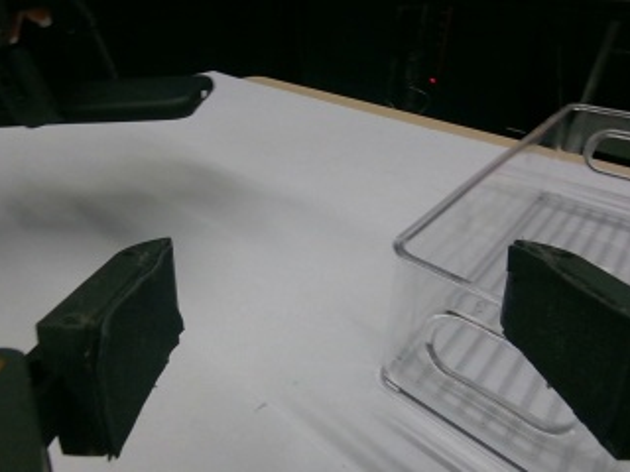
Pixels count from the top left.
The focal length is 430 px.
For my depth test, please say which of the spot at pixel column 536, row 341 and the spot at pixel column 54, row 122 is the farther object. the spot at pixel column 54, row 122
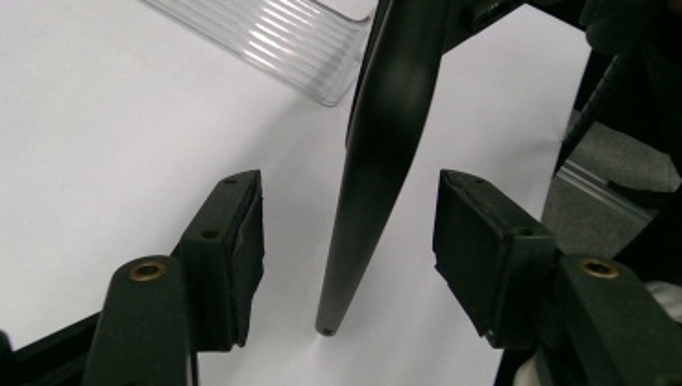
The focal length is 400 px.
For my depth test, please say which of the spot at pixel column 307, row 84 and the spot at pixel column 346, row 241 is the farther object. the spot at pixel column 307, row 84
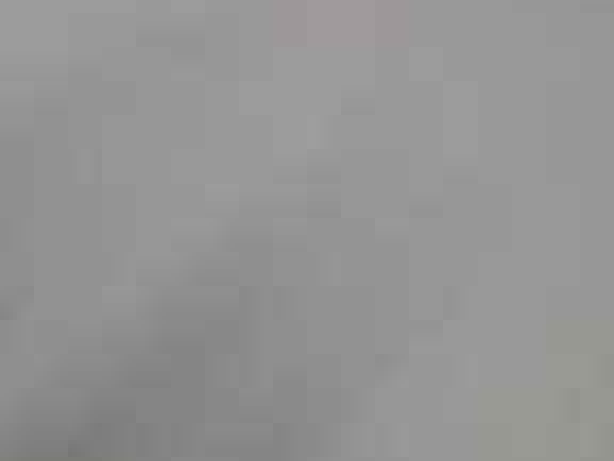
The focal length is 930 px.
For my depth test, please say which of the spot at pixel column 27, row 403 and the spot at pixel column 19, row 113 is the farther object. the spot at pixel column 19, row 113
